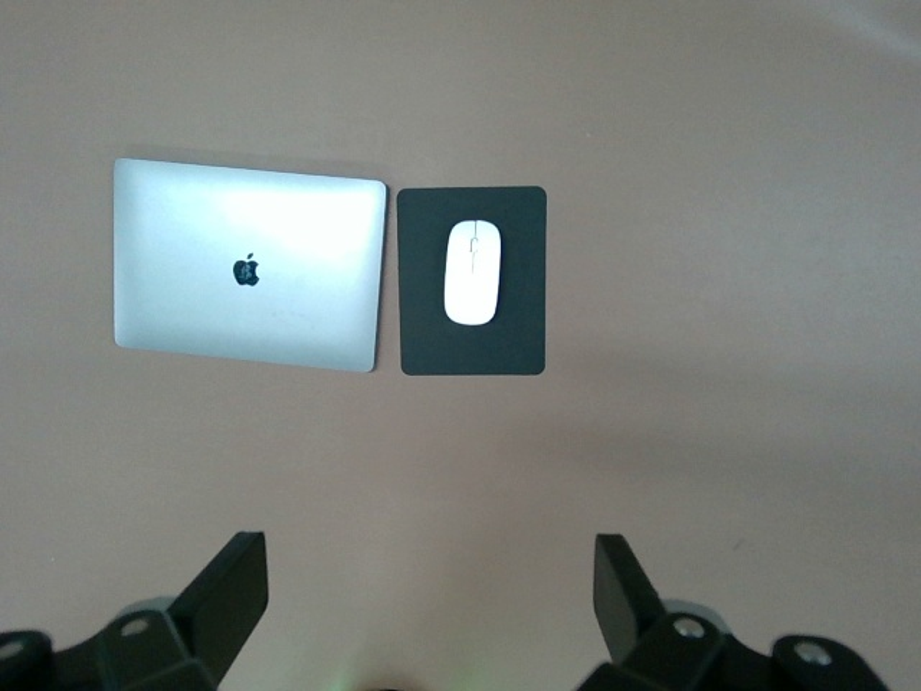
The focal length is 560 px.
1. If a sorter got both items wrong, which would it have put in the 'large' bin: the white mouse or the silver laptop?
the white mouse
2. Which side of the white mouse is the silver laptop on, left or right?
left
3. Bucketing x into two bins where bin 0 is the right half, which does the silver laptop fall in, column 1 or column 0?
column 1
